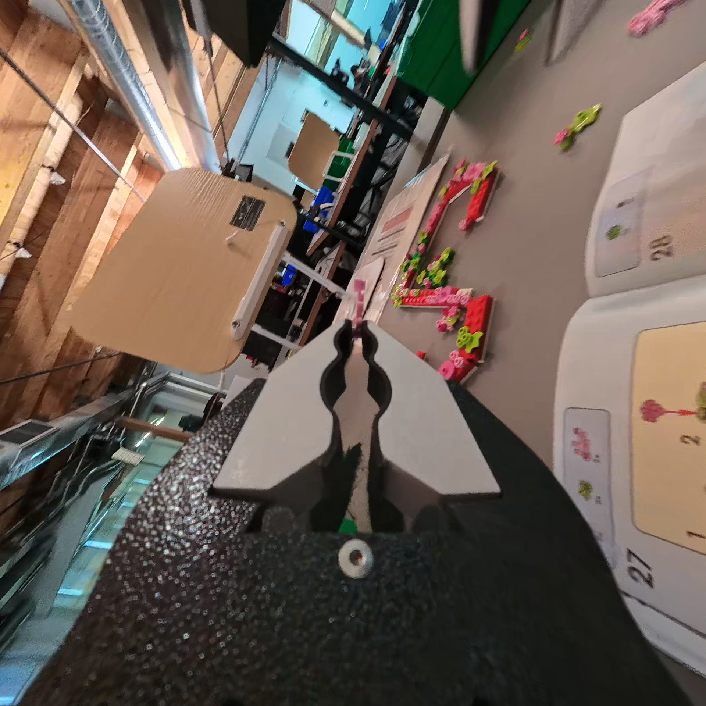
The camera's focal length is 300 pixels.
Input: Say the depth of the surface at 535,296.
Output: I'd say 7.2 inches.
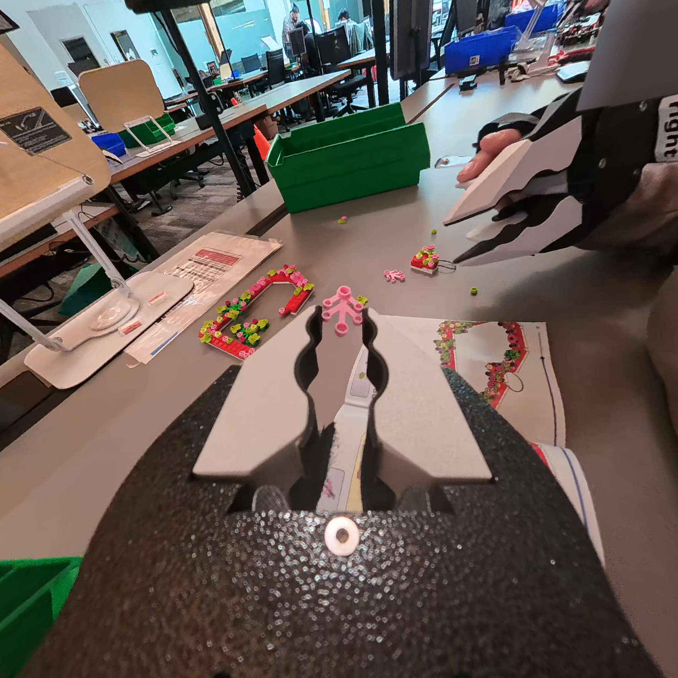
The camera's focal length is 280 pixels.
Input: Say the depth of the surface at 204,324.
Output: I'd say 14.7 inches.
